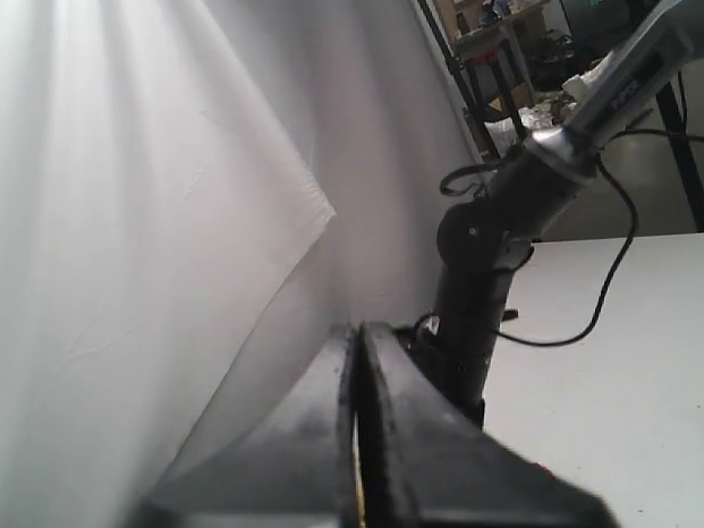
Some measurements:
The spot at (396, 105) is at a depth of 1.07 m.
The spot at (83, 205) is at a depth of 0.79 m.
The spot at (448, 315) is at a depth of 0.45 m.
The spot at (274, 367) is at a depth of 0.98 m.
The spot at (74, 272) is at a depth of 0.79 m.
